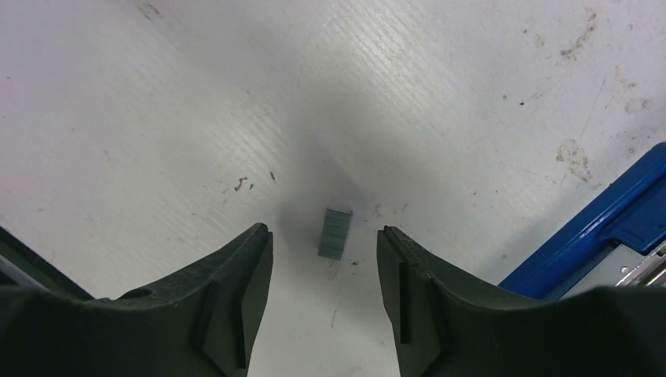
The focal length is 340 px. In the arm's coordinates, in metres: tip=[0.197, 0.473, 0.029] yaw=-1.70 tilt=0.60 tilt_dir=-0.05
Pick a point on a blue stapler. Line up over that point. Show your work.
Blue stapler: pixel (606, 249)
Spot straight below the gripper: (326, 216)
Offset right in the picture ≈ 0.124 m
Offset up in the picture ≈ -0.008 m
Picture right, in the arm's axes = (cos(yaw), sin(yaw)) = (cos(-1.70), sin(-1.70)) = (-0.129, -0.992)
Picture up, in the arm's axes = (-sin(yaw), cos(yaw)) = (0.992, -0.129)
Move = offset right * picture right + offset up * picture up = 0.124 * (-0.129, -0.992) + (-0.008) * (0.992, -0.129) = (-0.024, -0.122) m
Goal = tip + move = (0.197, 0.473) + (-0.024, -0.122) = (0.173, 0.351) m
Distance to move = sqrt((-0.024)^2 + (-0.122)^2) = 0.124 m
Lined up to begin with (within 0.02 m)? 0.124 >= 0.02, so no
